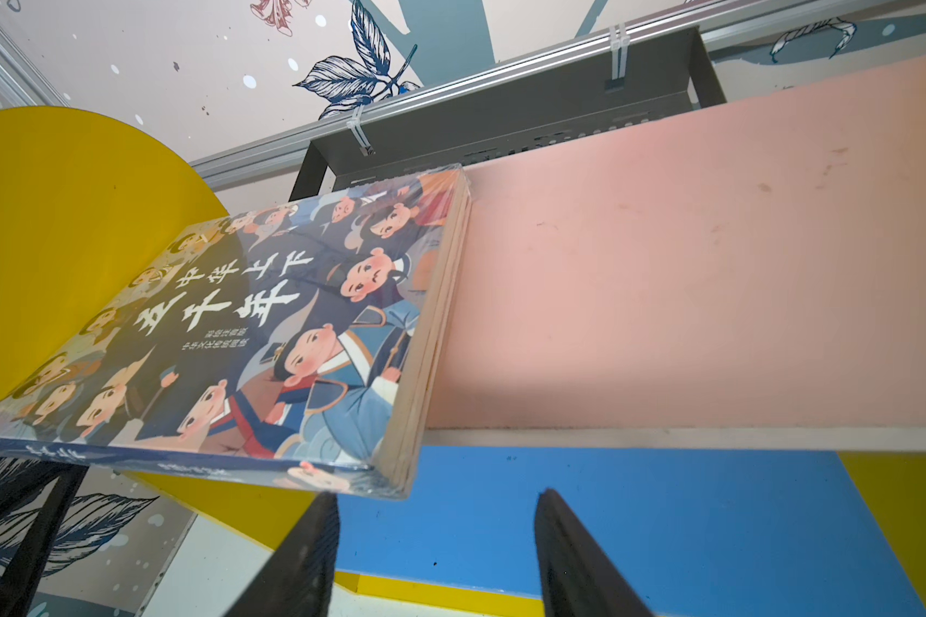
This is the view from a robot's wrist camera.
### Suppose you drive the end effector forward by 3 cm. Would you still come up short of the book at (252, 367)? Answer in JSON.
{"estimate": true}

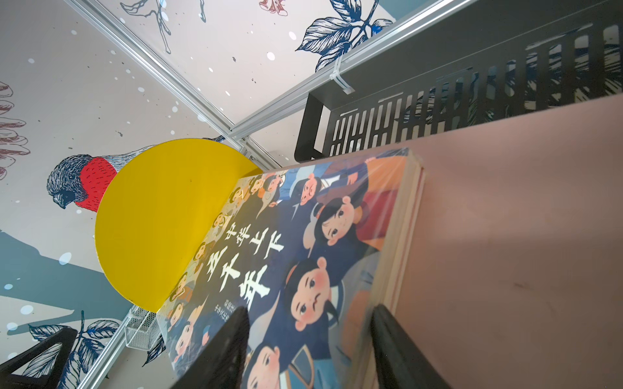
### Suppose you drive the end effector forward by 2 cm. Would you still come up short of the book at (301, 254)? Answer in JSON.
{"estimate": true}

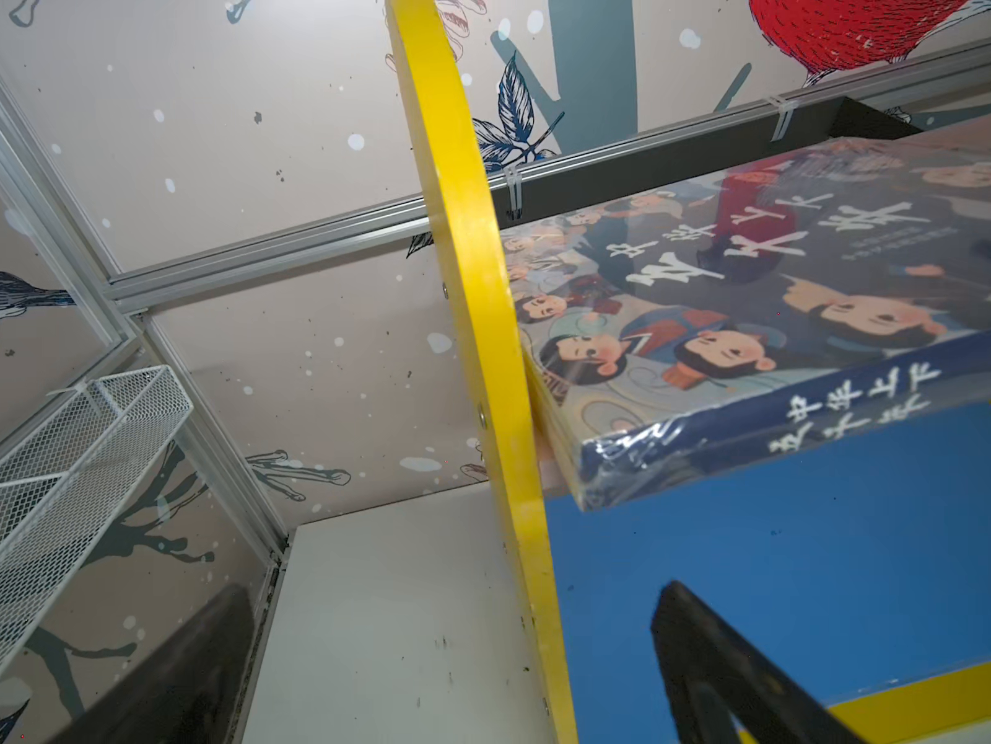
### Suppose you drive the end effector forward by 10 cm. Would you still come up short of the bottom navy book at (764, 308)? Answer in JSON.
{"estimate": false}

